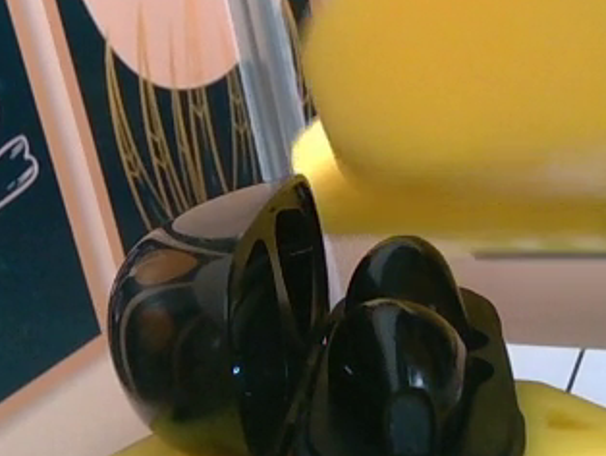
Q: distance between point 495,370 and point 33,192?
Options: 1113 mm | 562 mm
562 mm
in the picture how much farther away point 33,192 is than point 155,315
Options: 1053 mm | 526 mm
526 mm
what is distance of point 222,238 to the camera
Options: 71 mm | 33 mm
71 mm
